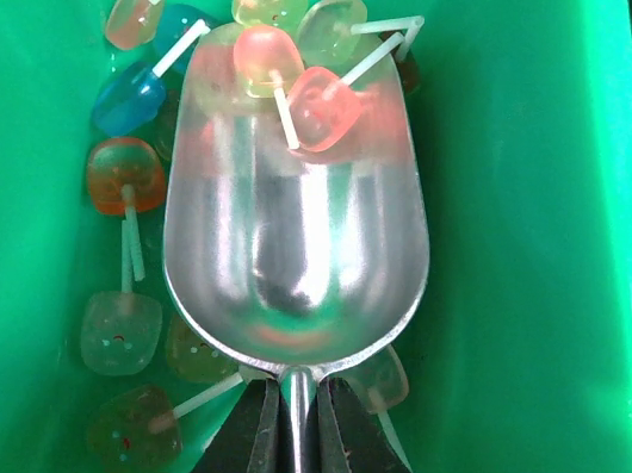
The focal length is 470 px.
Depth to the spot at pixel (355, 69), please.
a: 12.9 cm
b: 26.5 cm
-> a
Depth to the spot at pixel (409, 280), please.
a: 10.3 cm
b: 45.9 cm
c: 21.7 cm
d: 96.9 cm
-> a
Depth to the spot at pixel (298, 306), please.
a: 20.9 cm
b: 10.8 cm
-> b
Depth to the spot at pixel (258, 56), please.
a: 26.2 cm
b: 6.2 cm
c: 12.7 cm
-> c
